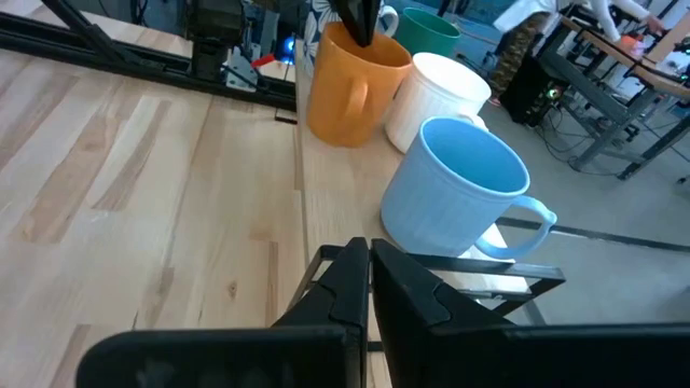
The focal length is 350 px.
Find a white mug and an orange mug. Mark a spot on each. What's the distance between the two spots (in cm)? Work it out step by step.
White mug: at (444, 91), depth ≈ 32.2 cm
Orange mug: at (360, 73), depth ≈ 29.3 cm
Gap in the image plane ≈ 7.9 cm
Depth gap = 32.2 - 29.3 = 2.9 cm
Distance = √(gap in the image plane² + depth gap²) = √(7.9² + 2.9²) = 8.4 cm
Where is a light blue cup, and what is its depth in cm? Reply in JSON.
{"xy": [460, 179], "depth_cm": 22.1}
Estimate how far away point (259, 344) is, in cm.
3.5
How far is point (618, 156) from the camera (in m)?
3.060
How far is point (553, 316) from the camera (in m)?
1.679
